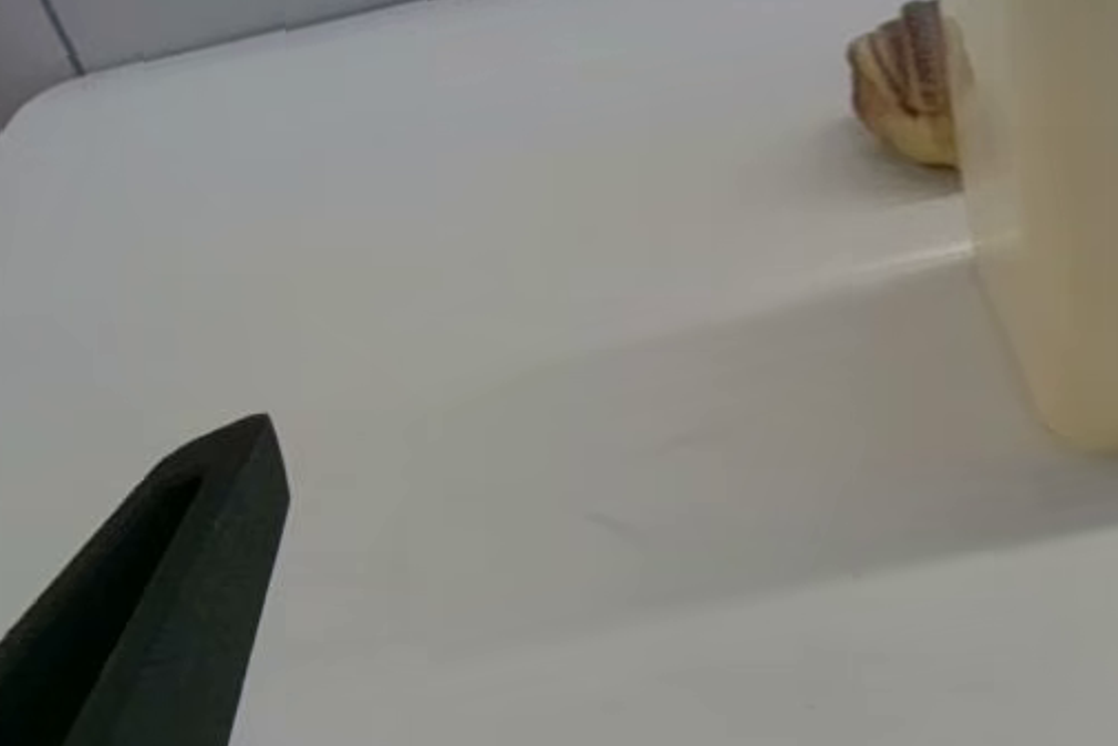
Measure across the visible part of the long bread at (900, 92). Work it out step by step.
Real span ≈ 4.2 cm
Endpoints: (894, 13), (906, 161)
Apparent span = √((906 − 894)² + (161 − 13)²) = 148 px
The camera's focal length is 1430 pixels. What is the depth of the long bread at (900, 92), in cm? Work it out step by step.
Depth = focal length × real span ÷ apparent span = 1430 × 4.2 ÷ 148 = 40.6 cm
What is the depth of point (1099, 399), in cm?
30.5
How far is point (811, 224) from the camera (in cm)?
41.0
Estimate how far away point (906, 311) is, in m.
0.37
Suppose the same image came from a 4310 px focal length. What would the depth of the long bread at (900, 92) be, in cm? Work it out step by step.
Depth = focal length × real span ÷ apparent span = 4310 × 4.2 ÷ 148 = 122.3 cm
